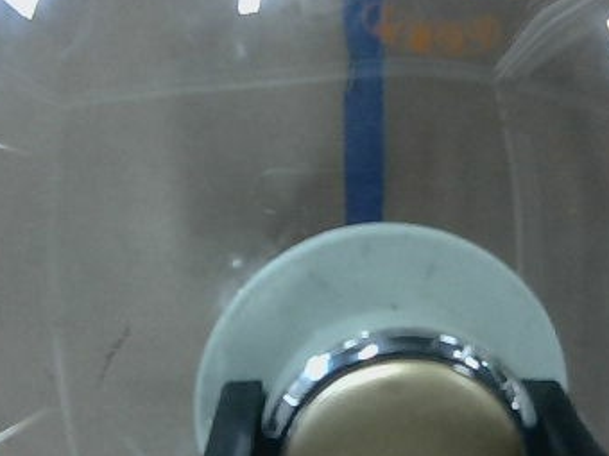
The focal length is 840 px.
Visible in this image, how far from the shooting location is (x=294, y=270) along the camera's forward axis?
0.511 ft

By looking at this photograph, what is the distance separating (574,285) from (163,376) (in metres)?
0.106

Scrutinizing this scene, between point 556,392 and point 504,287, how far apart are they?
2.1cm

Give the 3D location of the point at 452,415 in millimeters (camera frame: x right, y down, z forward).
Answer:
(23, 29, 128)

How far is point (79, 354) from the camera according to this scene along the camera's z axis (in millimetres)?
211

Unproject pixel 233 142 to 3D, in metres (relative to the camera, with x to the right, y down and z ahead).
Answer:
(-0.017, -0.021, 0.206)

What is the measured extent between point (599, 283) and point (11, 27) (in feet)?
0.508

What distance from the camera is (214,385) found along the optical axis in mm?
157

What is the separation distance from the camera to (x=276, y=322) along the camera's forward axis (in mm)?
152

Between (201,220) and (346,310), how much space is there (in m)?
0.070

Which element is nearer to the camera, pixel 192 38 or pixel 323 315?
pixel 323 315

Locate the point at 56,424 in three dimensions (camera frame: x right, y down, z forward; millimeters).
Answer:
(-62, 49, 211)

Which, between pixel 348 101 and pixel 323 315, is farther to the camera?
pixel 348 101

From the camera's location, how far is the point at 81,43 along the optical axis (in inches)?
7.80

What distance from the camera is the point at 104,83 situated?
201 mm

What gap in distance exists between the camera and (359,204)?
20.9cm

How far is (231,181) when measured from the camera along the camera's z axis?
0.207m

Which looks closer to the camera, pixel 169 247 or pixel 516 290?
pixel 516 290

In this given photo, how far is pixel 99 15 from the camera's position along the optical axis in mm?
196

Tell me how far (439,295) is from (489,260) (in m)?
0.012
